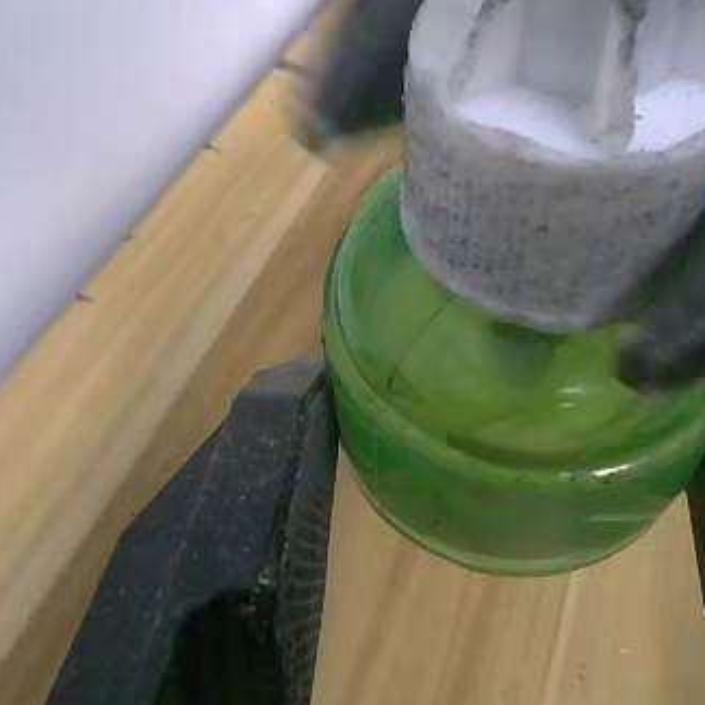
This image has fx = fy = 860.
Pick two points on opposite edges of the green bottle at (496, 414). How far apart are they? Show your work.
True span ≈ 3.8 cm
Opposite edges: (326, 308), (657, 514)
Span in the image = √((657 - 326)² + (514 - 308)²) = 390 px
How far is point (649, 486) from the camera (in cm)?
7.9
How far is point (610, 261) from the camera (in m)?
0.062
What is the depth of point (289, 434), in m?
0.076
